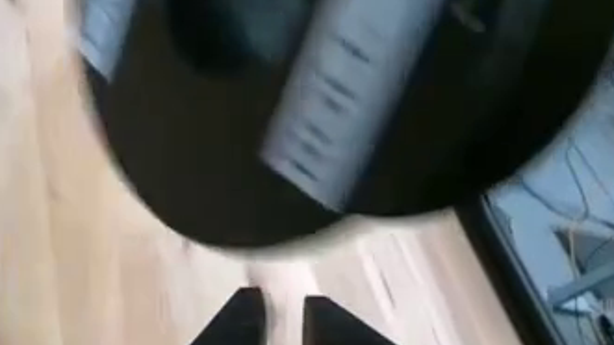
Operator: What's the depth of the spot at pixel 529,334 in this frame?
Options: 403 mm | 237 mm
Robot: 403 mm
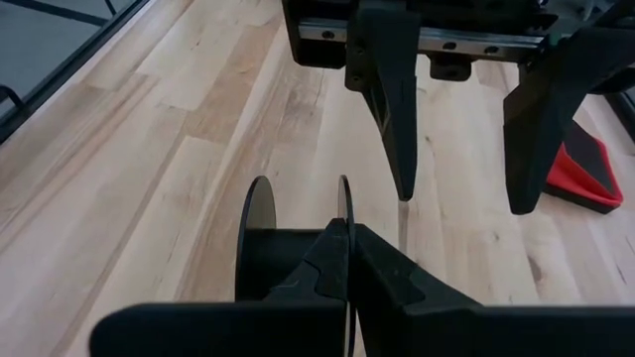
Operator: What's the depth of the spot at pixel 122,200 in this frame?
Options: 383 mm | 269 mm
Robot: 269 mm
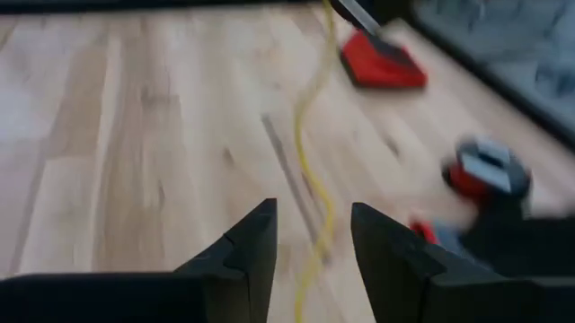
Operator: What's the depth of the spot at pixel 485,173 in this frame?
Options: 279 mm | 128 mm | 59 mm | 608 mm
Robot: 279 mm
